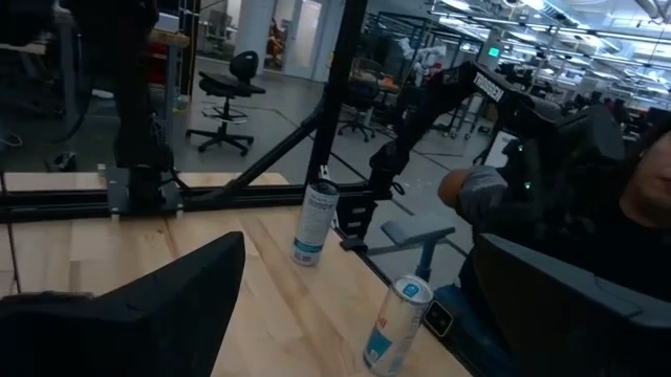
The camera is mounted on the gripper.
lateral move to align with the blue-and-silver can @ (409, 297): 75 millimeters to the right
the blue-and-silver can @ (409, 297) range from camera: 408 millimeters
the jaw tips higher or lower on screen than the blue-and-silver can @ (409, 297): higher
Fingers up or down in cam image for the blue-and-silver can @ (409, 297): down
